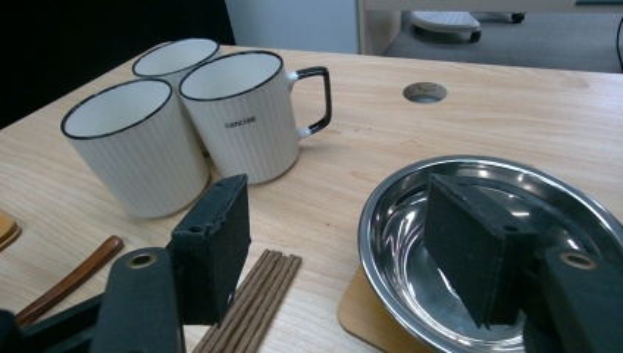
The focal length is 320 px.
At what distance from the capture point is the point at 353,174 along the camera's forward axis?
29.2 cm

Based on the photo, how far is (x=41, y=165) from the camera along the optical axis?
1.252 feet

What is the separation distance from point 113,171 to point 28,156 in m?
0.262

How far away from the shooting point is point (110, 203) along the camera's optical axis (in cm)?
31.3

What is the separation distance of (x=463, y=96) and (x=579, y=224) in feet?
0.707

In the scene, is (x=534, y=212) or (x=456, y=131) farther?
(x=456, y=131)

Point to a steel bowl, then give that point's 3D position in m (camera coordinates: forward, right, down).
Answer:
(515, 169), at (0.203, 0.131, -0.004)

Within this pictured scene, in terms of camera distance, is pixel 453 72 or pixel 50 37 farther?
pixel 50 37

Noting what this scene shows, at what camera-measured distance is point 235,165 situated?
28.1 cm

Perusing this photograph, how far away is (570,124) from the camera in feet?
0.979

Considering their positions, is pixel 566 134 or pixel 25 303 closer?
pixel 25 303

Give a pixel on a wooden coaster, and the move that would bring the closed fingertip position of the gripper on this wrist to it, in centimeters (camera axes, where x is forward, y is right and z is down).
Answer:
(360, 316), offset (8.3, 2.2, 8.0)

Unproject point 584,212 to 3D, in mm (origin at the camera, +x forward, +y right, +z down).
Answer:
(176, 152, 20)

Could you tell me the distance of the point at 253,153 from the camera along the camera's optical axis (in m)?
0.271

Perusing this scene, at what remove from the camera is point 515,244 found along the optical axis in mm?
67

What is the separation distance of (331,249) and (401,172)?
0.076 m

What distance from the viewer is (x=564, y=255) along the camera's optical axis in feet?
0.210

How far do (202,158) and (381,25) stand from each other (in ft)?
5.375

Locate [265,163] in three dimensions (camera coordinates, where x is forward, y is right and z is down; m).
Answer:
(0.281, -0.040, -0.011)
